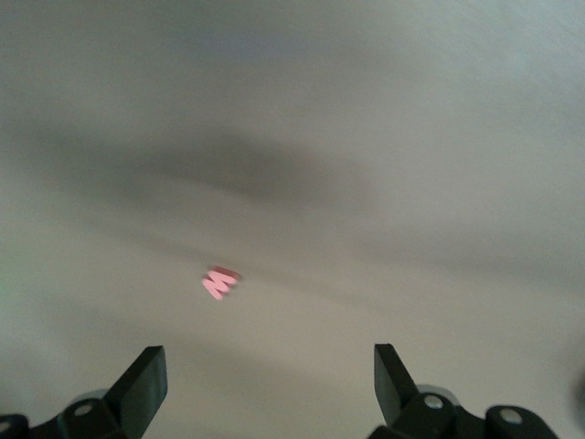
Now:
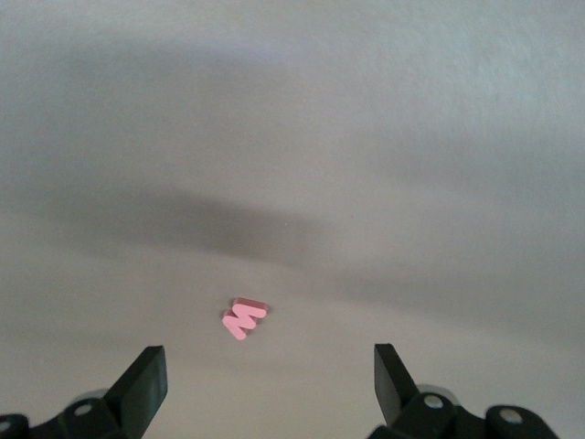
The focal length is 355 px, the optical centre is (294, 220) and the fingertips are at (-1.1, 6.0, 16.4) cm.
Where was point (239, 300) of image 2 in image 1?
[215, 268]
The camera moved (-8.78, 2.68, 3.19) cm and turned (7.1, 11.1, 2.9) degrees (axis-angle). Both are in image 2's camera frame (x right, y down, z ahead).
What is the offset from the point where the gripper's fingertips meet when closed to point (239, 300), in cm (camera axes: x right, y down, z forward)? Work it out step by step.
Same point in image 1: (215, 268)
Lens distortion: small
With the camera's turn undone = (215, 268) rotated by (-7.1, -11.1, -2.9) degrees = (139, 325)
Disparity in x = 139 - 239 = -100 px
Pixels from centre = 139 - 294 = -155 px
Depth = (focal length · move right - pixels from centre · move ahead) / disparity = (355 · (-8.78) - (-155) · 3.19) / (-100) = (-3116.9 - (-494.45)) / (-100) = -2622.45 / (-100) = 26.2 cm
Right of the camera = (x - centre x) · depth / focal length = (239 - 294) · 26.2 / 355 = -4.1 cm
Down from the camera = (y - centre y) · depth / focal length = (300 - 220) · 26.2 / 355 = 5.9 cm
Offset = (right, down, depth) - fingertips = (-4.1, 5.9, 26.2) - (-1.1, 6.0, 16.4) = (-3.0, -0.1, 9.8) cm
Would the fingertips close on that exact spot? no
